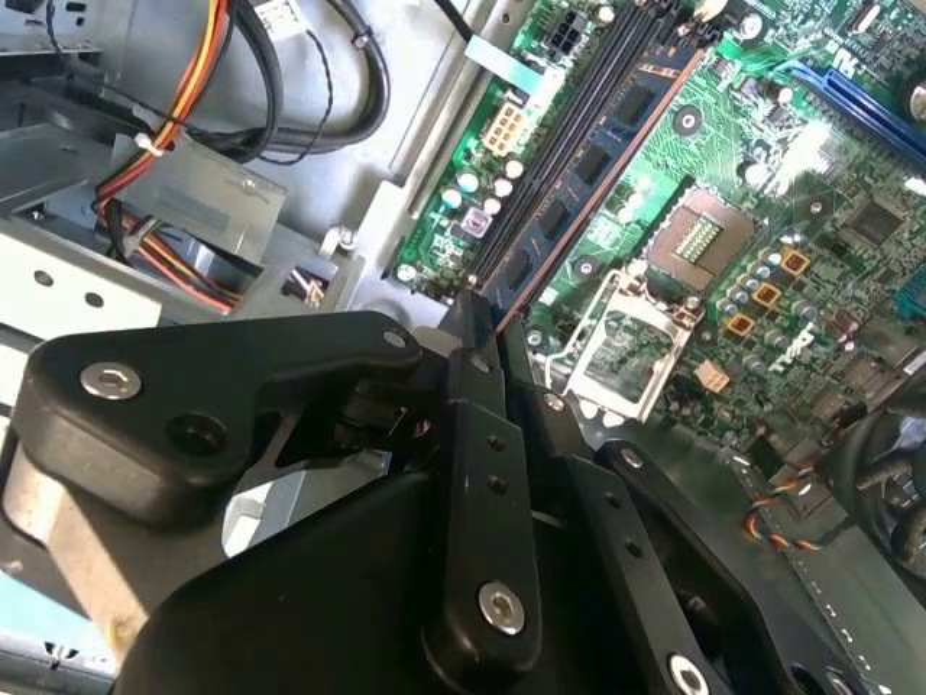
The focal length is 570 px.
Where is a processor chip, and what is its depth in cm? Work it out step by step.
Position in the image: (702, 235)
Edges: (674, 277), (724, 201)
Apparent span = sqrt((724 - 674)^2 + (277 - 201)^2) = 91 px
True span ≈ 4.0 cm
Depth = focal length * true span / apparent span = 570 * 4.0 / 91 = 25.1 cm
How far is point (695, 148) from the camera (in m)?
0.246
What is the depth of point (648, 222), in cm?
26.2
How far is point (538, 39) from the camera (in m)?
0.224
